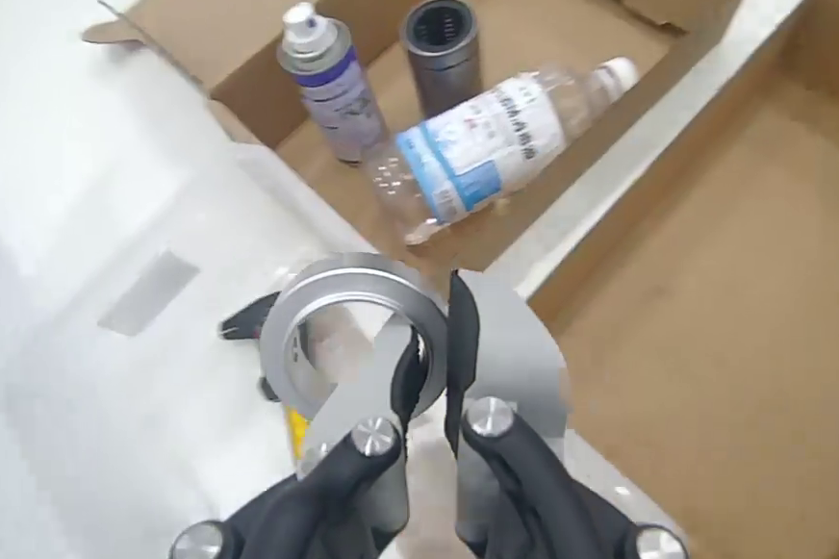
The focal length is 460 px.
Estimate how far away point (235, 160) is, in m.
0.26
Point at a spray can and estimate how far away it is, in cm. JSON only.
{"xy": [317, 56], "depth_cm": 26.2}
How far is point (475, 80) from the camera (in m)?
0.32
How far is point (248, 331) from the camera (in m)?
0.32
